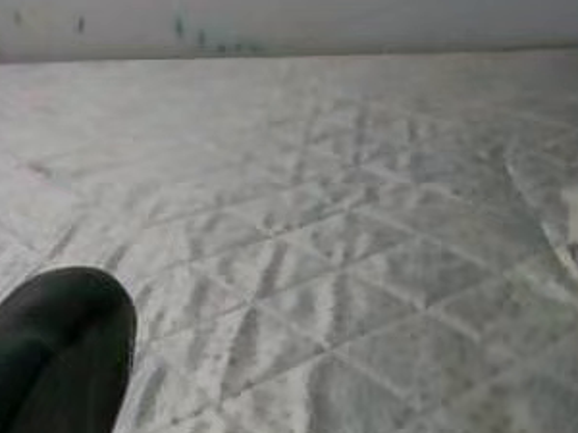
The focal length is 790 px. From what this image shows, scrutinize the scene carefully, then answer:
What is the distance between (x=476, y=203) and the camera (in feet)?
2.621

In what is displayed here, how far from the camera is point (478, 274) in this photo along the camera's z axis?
66.6 centimetres

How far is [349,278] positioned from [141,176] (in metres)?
0.349

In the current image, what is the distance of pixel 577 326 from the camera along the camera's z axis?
1.915 feet

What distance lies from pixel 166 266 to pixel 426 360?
0.267 metres

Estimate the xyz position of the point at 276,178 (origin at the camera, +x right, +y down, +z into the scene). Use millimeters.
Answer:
(-15, -42, 890)

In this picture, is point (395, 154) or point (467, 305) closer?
point (467, 305)

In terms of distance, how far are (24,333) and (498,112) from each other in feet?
3.363

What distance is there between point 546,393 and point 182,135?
65.6 cm

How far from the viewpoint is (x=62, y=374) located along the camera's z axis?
0.079 meters

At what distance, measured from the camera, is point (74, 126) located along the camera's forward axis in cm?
111.1

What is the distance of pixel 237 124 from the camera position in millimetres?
1073

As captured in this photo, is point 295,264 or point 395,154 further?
point 395,154

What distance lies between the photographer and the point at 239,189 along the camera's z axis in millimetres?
866

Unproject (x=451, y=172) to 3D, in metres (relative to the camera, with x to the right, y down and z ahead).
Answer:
(0.181, -0.049, 0.871)

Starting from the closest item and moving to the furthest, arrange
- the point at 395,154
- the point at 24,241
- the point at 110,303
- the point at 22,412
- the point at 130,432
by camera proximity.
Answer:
1. the point at 22,412
2. the point at 110,303
3. the point at 130,432
4. the point at 24,241
5. the point at 395,154

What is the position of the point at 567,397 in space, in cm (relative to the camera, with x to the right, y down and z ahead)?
(18.5, 12.1, 50.8)

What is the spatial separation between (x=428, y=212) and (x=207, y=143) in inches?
13.49

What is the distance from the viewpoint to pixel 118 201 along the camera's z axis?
854mm

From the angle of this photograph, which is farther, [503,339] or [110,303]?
[503,339]

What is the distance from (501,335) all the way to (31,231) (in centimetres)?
48.1

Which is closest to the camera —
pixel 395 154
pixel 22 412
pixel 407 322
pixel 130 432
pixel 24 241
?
pixel 22 412

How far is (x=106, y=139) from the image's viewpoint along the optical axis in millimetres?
1048
